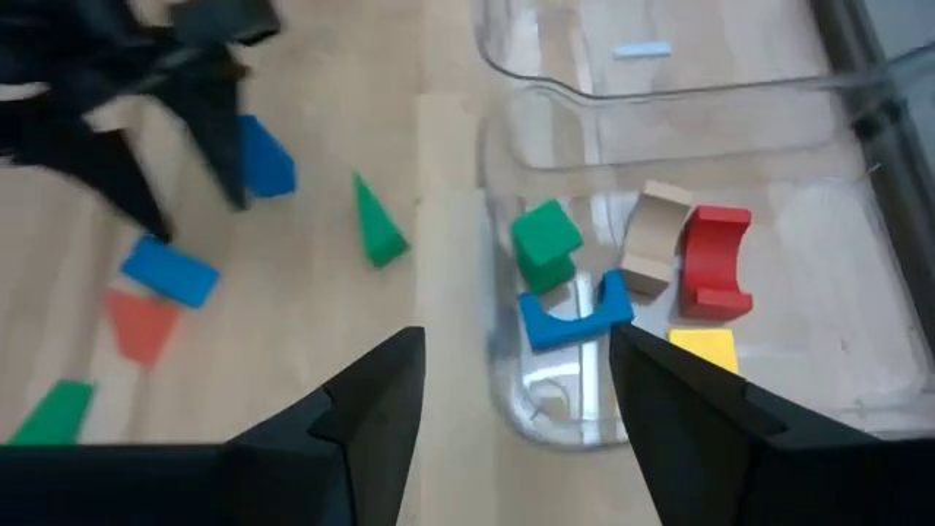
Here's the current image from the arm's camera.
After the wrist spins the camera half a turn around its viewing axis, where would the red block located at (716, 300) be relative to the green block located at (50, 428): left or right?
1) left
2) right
1
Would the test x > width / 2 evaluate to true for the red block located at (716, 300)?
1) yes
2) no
1
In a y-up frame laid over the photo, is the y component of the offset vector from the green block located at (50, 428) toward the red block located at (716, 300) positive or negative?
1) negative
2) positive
2
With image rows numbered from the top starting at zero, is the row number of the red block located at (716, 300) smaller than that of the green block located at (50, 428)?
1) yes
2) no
1
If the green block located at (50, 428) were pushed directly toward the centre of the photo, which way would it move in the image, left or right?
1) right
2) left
1
